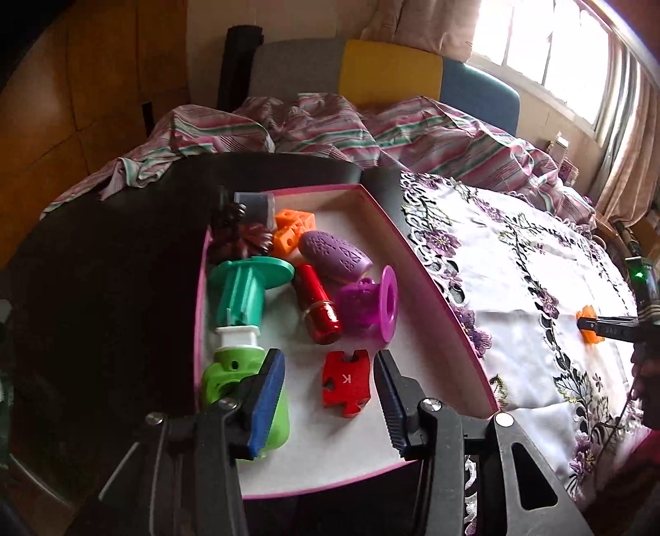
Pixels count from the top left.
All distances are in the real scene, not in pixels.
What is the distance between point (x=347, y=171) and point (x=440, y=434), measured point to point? Roughly 45.0 cm.
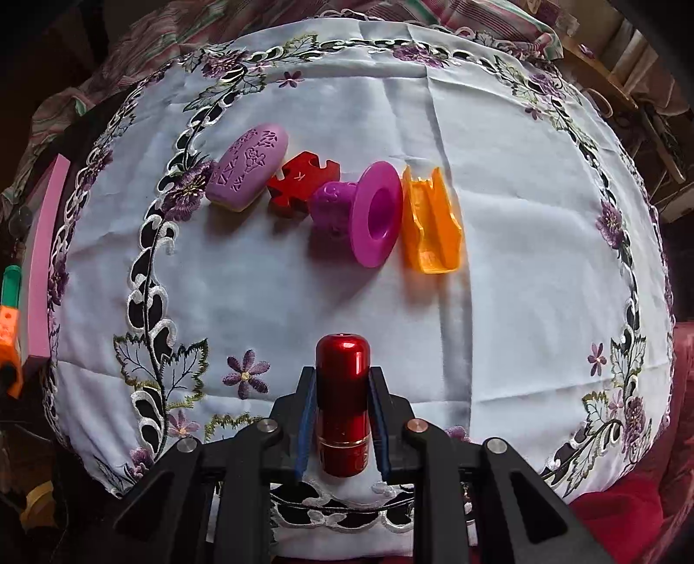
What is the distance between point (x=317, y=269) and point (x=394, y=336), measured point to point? Roughly 5.5 cm.
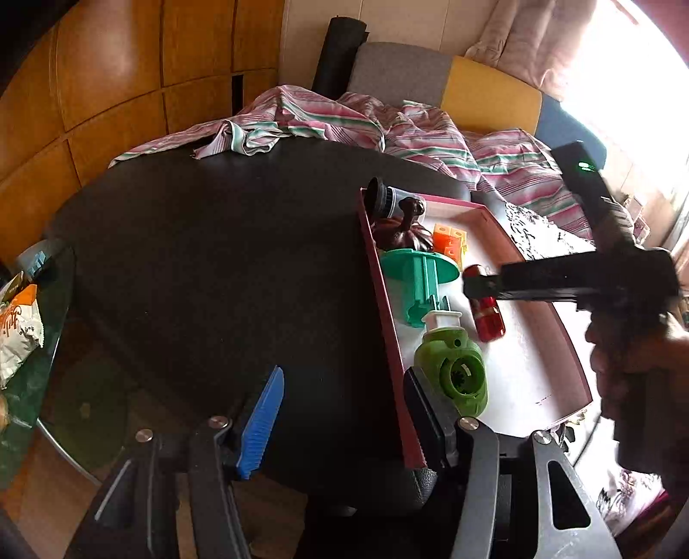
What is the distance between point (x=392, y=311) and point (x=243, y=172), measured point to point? Roughly 34.6 cm.
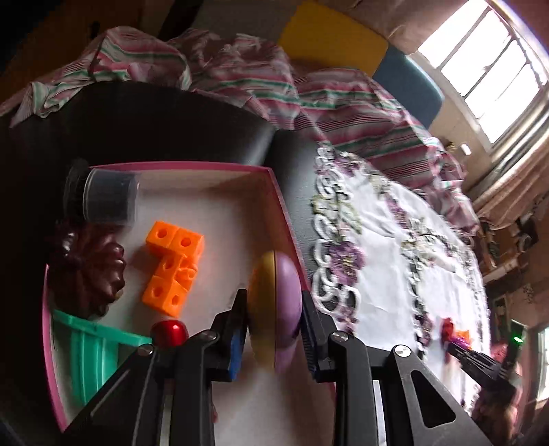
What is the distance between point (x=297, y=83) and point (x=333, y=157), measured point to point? Roughly 33.8 cm.
